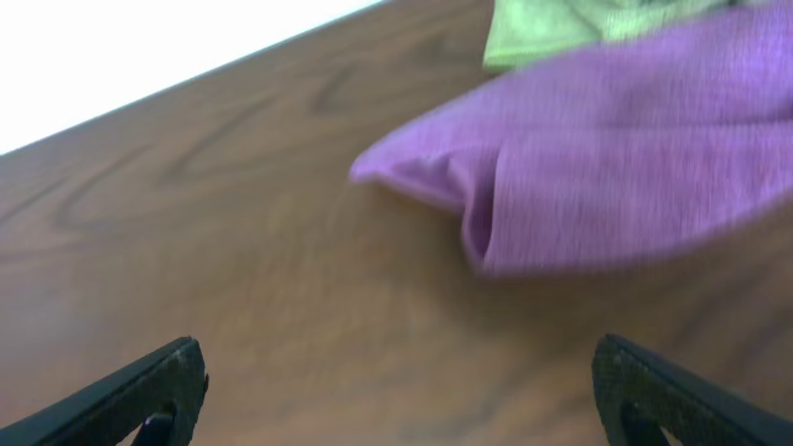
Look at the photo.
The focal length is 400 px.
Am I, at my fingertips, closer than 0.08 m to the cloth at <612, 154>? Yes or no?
No.

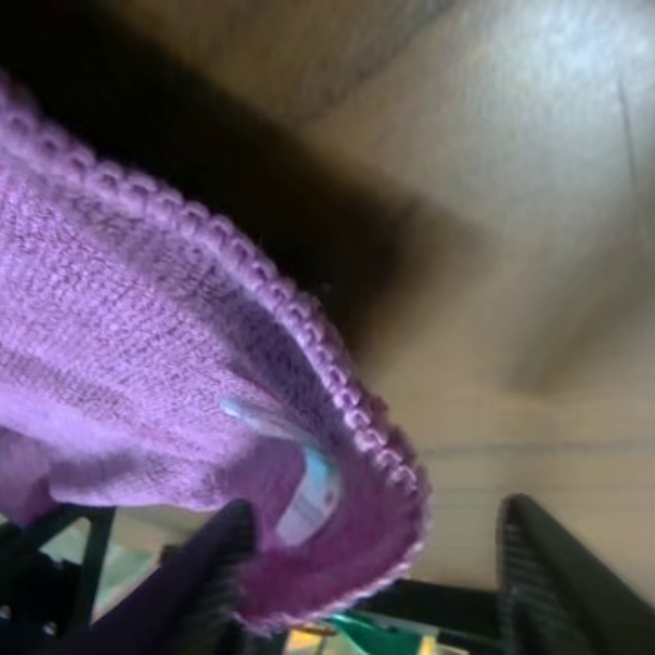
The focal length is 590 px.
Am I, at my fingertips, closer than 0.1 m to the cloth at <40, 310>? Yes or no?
Yes.

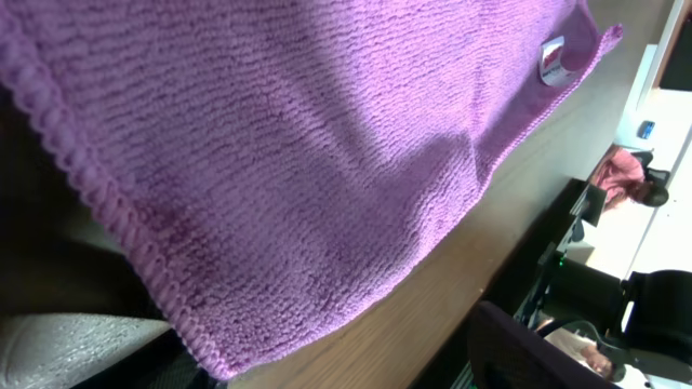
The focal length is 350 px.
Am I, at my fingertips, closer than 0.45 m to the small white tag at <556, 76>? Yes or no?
Yes.

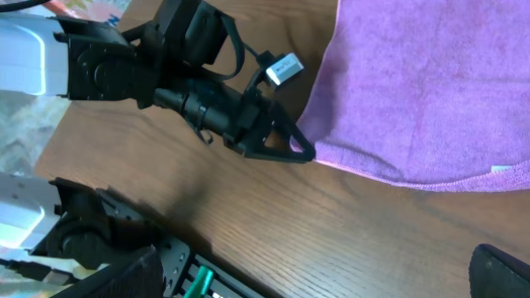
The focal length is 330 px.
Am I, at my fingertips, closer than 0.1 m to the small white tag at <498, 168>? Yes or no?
No.

